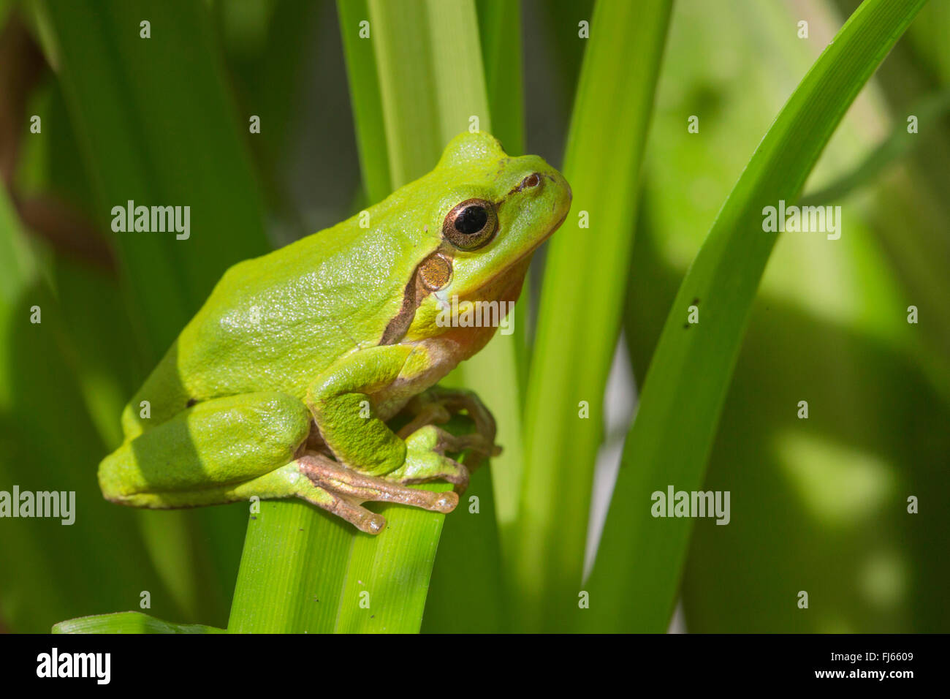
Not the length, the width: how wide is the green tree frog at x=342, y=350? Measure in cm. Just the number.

2.4

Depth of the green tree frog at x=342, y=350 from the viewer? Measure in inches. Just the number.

3.2

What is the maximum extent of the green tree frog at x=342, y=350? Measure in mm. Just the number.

41

